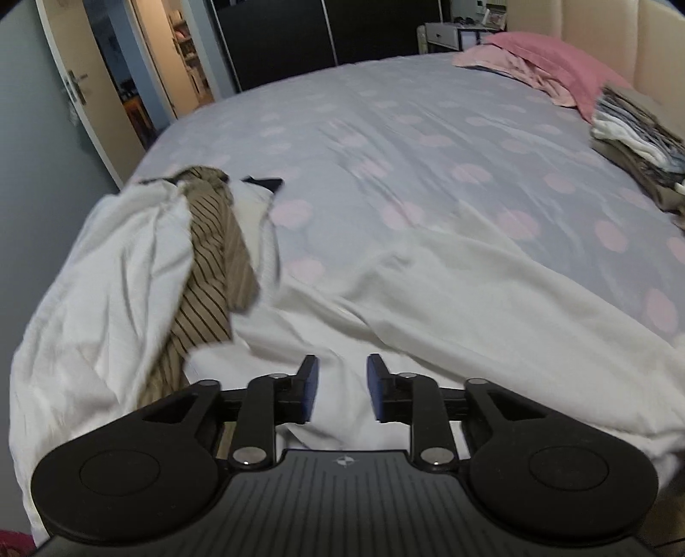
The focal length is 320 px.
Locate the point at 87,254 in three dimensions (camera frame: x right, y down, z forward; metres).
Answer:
(-0.340, -0.039, 0.319)

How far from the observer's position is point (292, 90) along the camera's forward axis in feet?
3.654

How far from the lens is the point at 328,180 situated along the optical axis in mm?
571

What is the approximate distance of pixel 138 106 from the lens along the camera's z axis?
2738 millimetres

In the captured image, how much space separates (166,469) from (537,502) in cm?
7.2

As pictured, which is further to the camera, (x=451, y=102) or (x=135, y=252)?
(x=451, y=102)

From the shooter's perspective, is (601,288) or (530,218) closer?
(601,288)

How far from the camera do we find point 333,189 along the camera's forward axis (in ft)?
1.789

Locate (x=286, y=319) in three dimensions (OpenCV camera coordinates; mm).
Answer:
(-65, 42, 358)

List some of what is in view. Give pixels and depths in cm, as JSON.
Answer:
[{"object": "white garment", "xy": [428, 291], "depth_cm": 36.4}, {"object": "bed", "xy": [385, 129], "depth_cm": 69.1}, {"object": "striped garment", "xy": [214, 266], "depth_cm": 36.2}]

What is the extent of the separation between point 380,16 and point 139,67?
2.538 m

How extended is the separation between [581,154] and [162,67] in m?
3.874

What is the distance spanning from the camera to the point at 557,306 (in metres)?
0.317

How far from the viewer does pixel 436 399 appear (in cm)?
8.5

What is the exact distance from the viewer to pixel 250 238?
427 mm

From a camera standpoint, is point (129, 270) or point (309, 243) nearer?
point (129, 270)

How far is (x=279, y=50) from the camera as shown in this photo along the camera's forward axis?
1.853 m

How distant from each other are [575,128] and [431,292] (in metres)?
0.731
